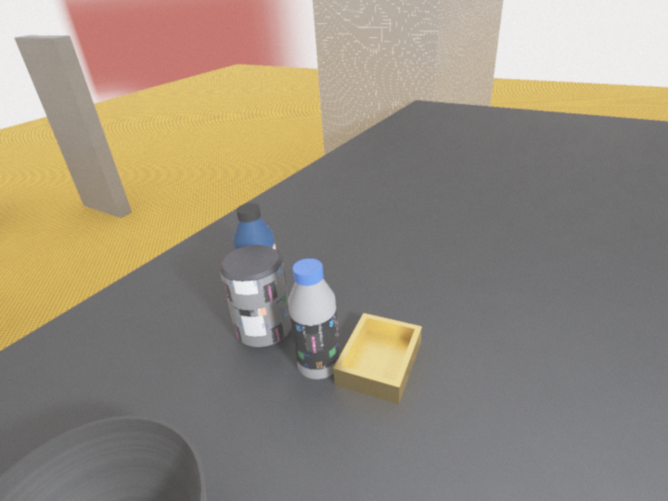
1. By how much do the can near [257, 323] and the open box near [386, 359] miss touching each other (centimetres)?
8.6
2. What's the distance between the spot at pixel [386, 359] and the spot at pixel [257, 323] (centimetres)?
15.7
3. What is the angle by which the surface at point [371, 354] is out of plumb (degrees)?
90
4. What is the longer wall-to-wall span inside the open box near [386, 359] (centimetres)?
8.2
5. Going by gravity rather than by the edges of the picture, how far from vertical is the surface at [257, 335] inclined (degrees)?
0
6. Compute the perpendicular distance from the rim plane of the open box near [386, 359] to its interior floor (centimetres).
2.1
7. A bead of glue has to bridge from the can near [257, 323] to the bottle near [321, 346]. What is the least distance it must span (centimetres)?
3.4
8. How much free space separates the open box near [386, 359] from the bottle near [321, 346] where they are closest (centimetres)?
0.6
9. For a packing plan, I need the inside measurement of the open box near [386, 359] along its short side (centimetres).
6.1
